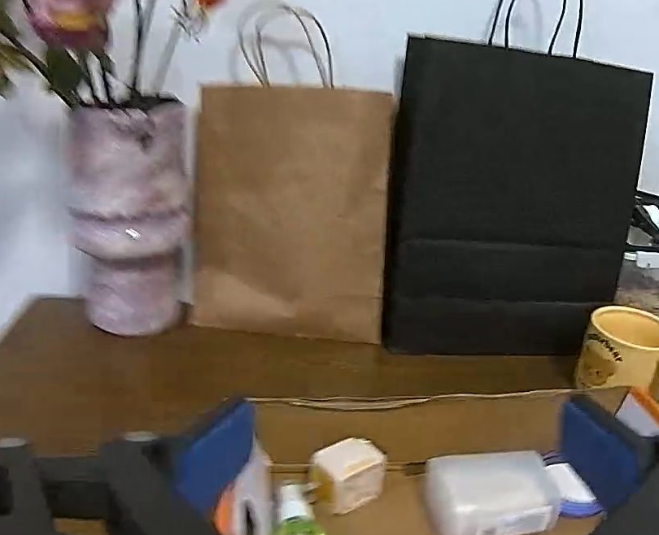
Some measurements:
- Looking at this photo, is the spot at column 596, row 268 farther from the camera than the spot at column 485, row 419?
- yes
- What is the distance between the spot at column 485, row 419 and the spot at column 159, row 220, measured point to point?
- Straight-line distance, the spot at column 485, row 419 to the spot at column 159, row 220: 0.365 m.
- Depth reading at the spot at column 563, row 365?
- From where the picture was taken, the spot at column 563, row 365 is about 0.636 m away.
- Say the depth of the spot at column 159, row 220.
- The camera is separated from the spot at column 159, row 220 by 0.598 m.
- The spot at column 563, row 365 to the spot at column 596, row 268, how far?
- The segment joining the spot at column 563, row 365 and the spot at column 596, row 268 has a length of 0.115 m.
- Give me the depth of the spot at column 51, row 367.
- The spot at column 51, row 367 appears at a camera distance of 0.568 m.
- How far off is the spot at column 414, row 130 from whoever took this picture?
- The spot at column 414, row 130 lies at roughly 0.574 m from the camera.
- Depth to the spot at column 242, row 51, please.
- The estimated depth of the spot at column 242, row 51 from the camera is 0.635 m.
